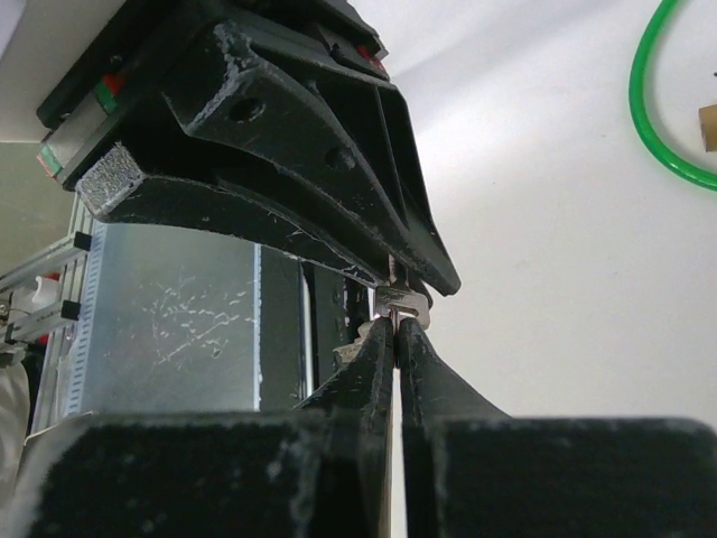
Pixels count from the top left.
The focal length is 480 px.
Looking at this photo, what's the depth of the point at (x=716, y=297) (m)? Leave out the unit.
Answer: 0.322
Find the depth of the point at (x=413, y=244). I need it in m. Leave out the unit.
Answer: 0.159
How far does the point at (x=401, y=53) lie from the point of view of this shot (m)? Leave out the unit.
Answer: 0.576
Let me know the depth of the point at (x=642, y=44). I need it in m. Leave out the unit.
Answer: 0.402
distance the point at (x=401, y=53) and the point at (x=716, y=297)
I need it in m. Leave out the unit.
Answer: 0.429
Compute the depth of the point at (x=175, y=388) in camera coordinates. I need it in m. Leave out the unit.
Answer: 0.610
